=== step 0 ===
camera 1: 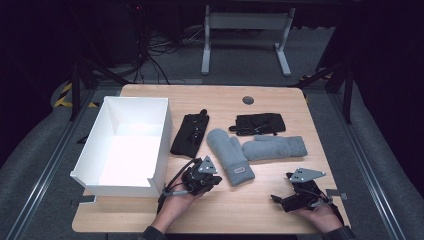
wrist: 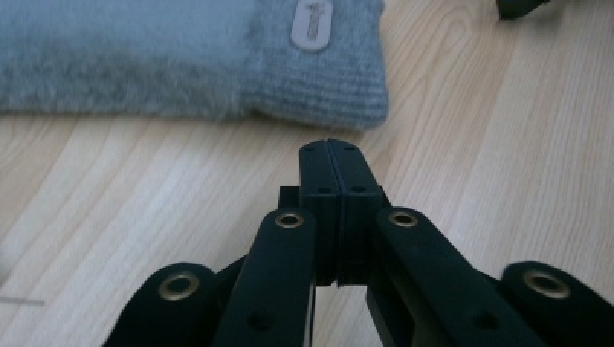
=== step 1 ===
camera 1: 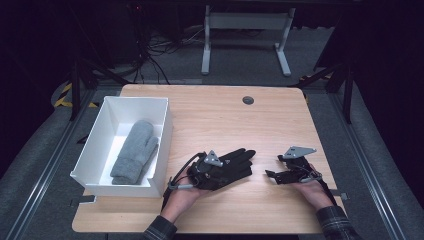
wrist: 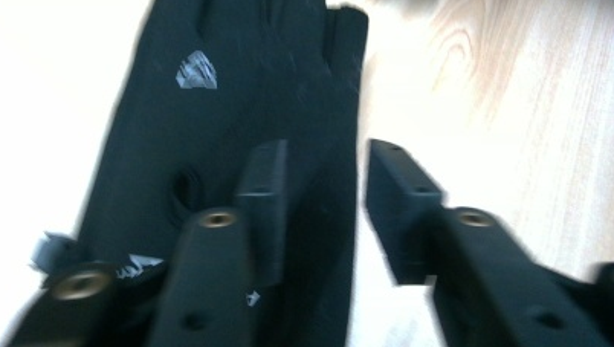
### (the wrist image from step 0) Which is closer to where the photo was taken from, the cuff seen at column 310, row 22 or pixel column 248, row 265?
pixel column 248, row 265

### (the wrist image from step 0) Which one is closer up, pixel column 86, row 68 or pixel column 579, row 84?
pixel column 86, row 68

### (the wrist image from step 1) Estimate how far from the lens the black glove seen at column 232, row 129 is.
5.9 inches

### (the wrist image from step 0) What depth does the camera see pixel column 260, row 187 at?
5.7 inches

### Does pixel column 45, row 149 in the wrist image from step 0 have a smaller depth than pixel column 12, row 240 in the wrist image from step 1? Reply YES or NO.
NO

